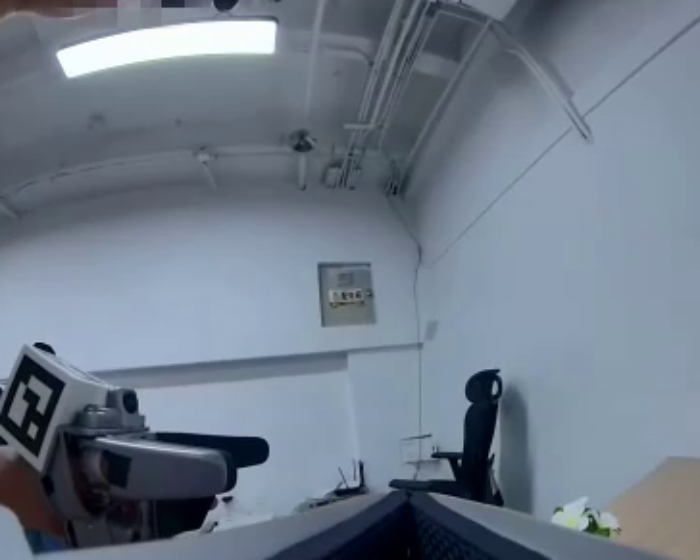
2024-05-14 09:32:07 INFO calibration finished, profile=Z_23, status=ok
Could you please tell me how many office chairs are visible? There is one office chair visible.
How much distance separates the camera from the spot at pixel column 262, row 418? 1.98 m
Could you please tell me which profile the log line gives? The profile given is Z_23.
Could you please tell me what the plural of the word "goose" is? The plural of "goose" is "geese".
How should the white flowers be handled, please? Hold them gently by the stems or base, if you can reach them, so that the petals aren't crushed.
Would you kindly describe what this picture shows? It shows a room with pale walls, a bright ceiling light, pipes overhead, a metal panel on the wall, a black office chair, some white flowers and a grey gripper-like device with a black-and-white square marker.
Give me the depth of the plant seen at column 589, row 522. 0.22 m
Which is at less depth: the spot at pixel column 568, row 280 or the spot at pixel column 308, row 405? the spot at pixel column 568, row 280
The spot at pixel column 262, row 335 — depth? 2.15 m
